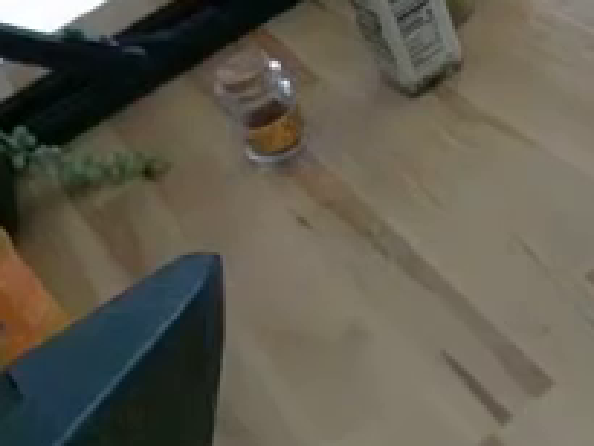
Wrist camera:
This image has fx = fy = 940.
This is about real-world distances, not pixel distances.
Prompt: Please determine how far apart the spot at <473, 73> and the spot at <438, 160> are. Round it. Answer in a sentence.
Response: The distance of the spot at <473, 73> from the spot at <438, 160> is about 3 inches.

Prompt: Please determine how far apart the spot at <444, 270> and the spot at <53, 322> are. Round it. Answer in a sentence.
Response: The distance of the spot at <444, 270> from the spot at <53, 322> is about 8 inches.

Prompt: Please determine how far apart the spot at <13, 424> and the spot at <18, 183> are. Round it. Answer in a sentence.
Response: The distance of the spot at <13, 424> from the spot at <18, 183> is about 24 inches.

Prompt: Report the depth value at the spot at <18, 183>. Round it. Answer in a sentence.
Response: As far as I can tell, the spot at <18, 183> is 26 inches from the camera.

